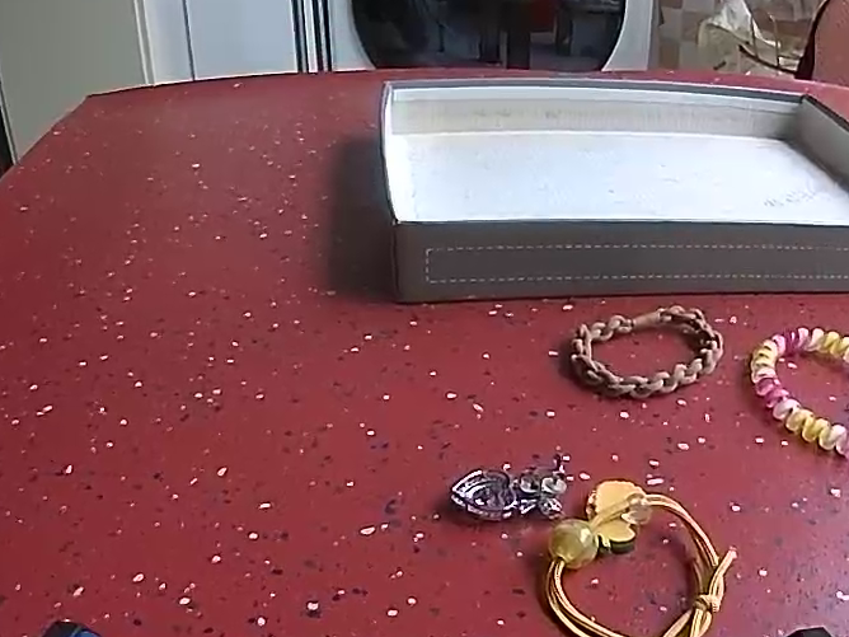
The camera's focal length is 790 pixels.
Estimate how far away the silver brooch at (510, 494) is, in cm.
23.4
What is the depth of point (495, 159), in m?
0.436
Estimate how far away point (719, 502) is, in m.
0.229
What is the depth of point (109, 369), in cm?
28.8
